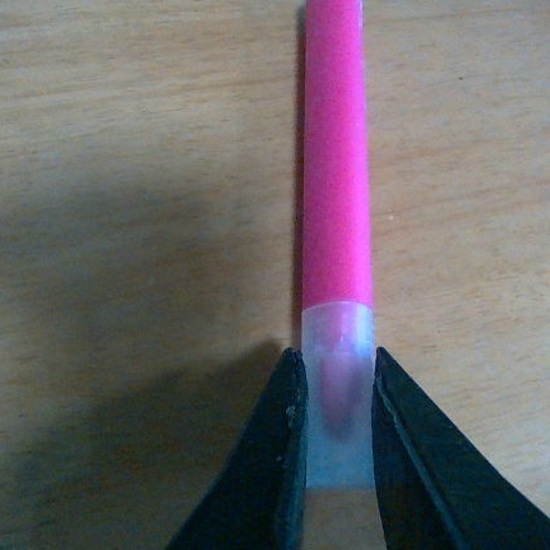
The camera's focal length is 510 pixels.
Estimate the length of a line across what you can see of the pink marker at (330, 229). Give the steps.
Physical size ≈ 1.5 cm
Edges: (304, 230), (369, 228)
Size in pixels = √((369 - 304)² + (230 - 228)²) = 65 px
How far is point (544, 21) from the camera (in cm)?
17.5
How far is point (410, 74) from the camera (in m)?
0.151
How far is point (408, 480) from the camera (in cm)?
7.3
